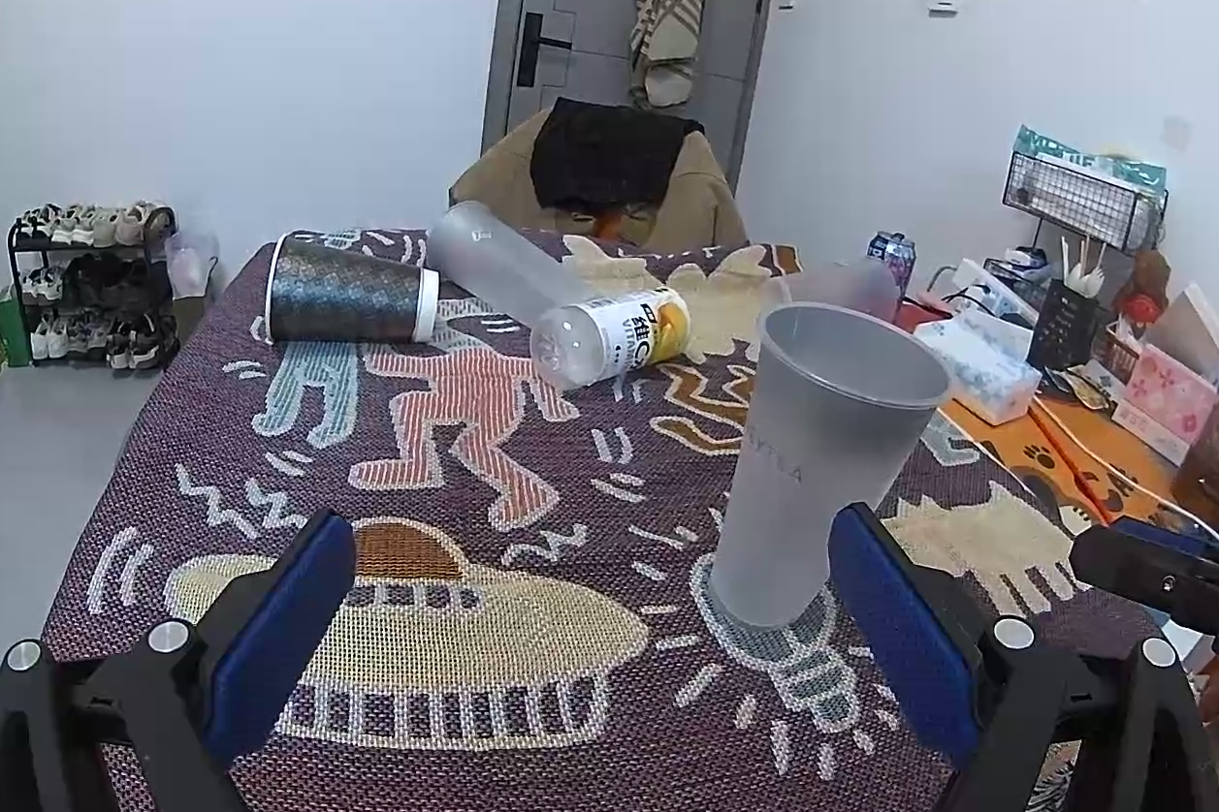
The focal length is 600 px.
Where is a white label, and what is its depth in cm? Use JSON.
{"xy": [646, 329], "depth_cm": 46.4}
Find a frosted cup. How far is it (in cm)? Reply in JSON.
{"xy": [845, 394], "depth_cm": 19.2}
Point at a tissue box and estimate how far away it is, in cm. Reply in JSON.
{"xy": [985, 351], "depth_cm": 52.5}
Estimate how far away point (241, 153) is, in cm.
157.6
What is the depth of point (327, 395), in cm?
39.9
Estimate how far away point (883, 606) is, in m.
0.084
